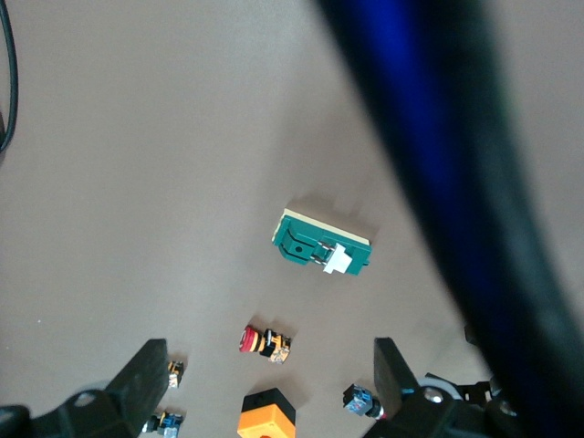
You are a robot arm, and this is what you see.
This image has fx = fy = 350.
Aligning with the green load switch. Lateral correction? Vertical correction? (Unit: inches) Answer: 1.1 inches right / 0.2 inches up
